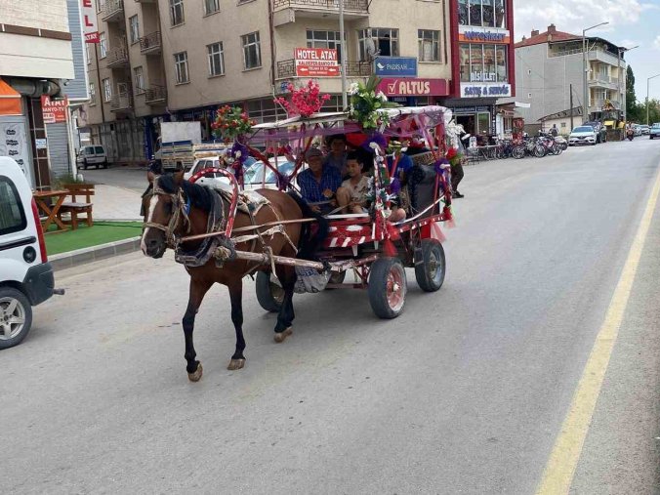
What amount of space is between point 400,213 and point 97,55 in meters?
49.2

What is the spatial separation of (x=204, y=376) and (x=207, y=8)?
35.5 m

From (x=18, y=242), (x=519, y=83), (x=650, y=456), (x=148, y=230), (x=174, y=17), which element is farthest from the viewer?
(x=519, y=83)

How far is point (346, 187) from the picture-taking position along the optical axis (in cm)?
791

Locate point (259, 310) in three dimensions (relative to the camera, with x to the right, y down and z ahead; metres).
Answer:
(-0.83, 0.74, 8.43)

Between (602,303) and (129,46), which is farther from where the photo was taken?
(129,46)

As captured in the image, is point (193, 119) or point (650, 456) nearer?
point (650, 456)

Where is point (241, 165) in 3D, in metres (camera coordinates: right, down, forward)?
(-0.98, -0.91, 8.00)

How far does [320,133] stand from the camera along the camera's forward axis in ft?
25.2

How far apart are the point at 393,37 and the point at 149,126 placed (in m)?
17.9

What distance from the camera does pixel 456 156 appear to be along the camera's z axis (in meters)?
9.44

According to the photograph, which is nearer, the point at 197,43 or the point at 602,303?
the point at 602,303

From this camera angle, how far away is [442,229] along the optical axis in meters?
13.9

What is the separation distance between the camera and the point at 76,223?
54.6 feet

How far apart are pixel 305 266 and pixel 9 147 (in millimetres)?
14148

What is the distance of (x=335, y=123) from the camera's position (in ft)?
24.6

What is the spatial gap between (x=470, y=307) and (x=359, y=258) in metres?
1.42

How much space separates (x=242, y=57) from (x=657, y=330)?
31940 mm

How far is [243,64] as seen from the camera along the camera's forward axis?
36.2 metres

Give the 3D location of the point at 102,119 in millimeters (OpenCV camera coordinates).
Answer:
(-17058, -9576, 54011)

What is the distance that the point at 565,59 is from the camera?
3071 inches

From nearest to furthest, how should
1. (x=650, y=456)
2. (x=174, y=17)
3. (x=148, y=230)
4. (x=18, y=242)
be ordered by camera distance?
(x=650, y=456)
(x=148, y=230)
(x=18, y=242)
(x=174, y=17)

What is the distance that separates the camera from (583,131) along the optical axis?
54.8 m
